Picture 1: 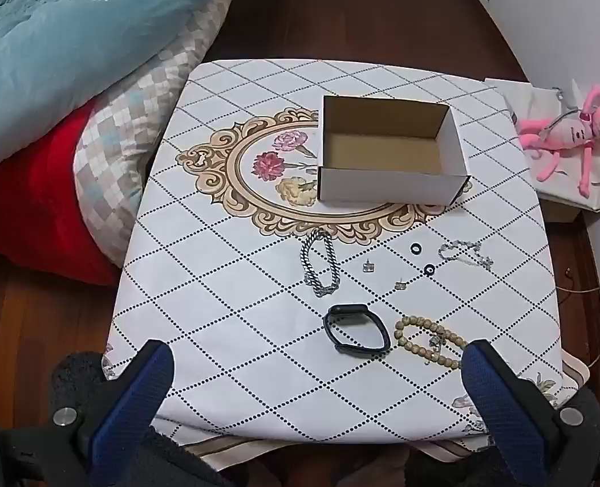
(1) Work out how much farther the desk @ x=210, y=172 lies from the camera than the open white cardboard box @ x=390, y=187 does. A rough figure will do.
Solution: roughly 6 cm
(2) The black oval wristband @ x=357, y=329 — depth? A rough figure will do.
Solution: roughly 37 cm
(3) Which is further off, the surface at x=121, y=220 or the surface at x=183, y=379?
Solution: the surface at x=121, y=220
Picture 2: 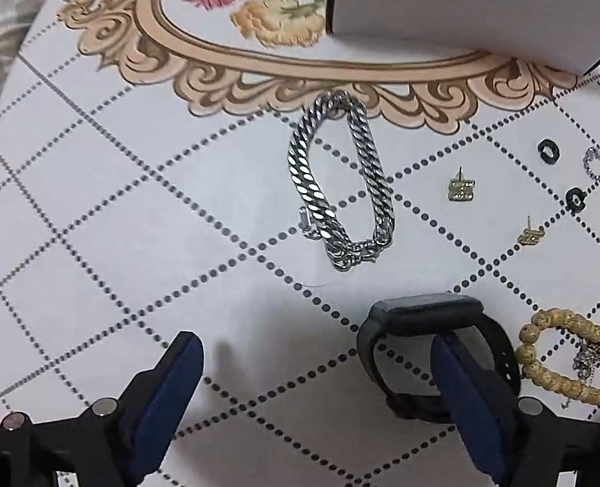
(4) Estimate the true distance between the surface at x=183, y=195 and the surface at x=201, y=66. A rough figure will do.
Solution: roughly 7 cm
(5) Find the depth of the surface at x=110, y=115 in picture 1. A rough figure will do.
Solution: roughly 47 cm
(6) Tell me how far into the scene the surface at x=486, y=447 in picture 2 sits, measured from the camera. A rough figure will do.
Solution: roughly 6 cm
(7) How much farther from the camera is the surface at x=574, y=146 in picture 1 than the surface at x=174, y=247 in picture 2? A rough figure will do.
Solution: 58 cm
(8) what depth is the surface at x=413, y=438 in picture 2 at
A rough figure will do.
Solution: roughly 13 cm
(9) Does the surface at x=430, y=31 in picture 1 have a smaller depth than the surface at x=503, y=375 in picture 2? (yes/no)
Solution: no
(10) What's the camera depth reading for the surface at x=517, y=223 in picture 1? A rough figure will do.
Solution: roughly 41 cm
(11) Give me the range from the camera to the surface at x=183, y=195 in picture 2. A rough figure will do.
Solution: roughly 15 cm
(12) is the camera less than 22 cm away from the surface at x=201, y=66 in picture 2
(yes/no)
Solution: yes
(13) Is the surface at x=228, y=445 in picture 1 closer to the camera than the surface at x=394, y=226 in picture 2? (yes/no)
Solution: no
